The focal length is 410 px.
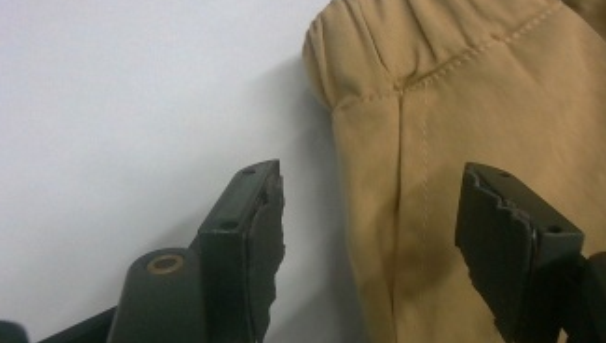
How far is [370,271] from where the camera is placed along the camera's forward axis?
10.6cm

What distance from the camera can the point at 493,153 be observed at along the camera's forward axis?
134 mm

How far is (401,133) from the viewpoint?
0.13m

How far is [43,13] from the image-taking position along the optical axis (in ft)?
0.55

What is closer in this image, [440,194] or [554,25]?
[440,194]

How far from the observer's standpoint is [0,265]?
12.7cm

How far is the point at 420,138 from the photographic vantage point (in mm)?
133

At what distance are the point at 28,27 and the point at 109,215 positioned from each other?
3.43 inches

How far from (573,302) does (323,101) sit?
10.2 cm

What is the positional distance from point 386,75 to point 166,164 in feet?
0.27

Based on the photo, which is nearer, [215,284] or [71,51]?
[215,284]

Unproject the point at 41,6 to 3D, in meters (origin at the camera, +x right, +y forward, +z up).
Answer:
(-0.102, 0.168, 0.065)

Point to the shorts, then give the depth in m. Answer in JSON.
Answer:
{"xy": [543, 97], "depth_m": 0.148}

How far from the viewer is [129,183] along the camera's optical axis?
0.14 metres

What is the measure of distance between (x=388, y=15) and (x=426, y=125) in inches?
1.87

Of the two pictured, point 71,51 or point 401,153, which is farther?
point 71,51

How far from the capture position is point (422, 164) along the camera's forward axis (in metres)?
0.13

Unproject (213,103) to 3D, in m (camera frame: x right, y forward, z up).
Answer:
(-0.032, 0.152, 0.025)
